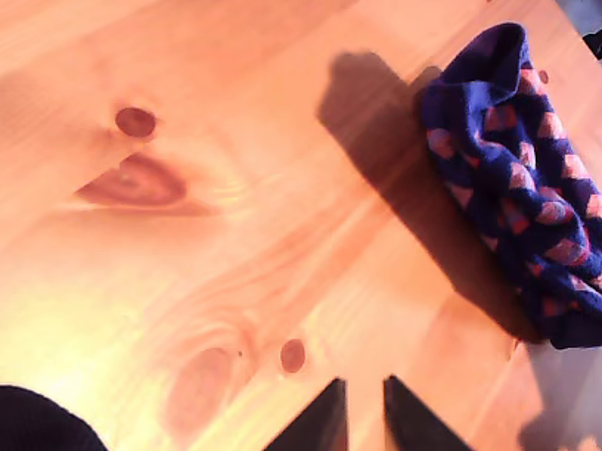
The picture puts point column 251, row 133 at a depth of 29cm.
Depth-wise, of point column 225, row 336 and point column 378, row 93, the nearer is point column 225, row 336.
Point column 461, row 279 sits 33cm from the camera.
The depth of point column 229, row 179 is 28cm.
From point column 70, row 366 to point column 272, row 98 it is 15cm.
In the comparison between point column 70, row 366 and point column 272, row 98, the closer to the camera is point column 70, row 366.
